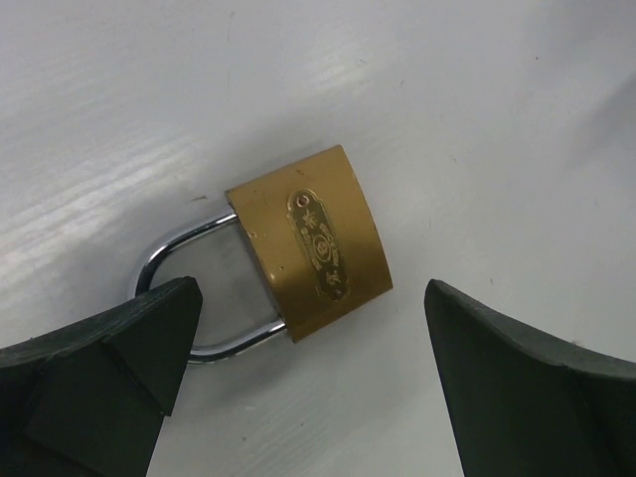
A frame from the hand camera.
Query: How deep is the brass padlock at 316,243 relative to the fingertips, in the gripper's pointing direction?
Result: Approximately 1.4 cm.
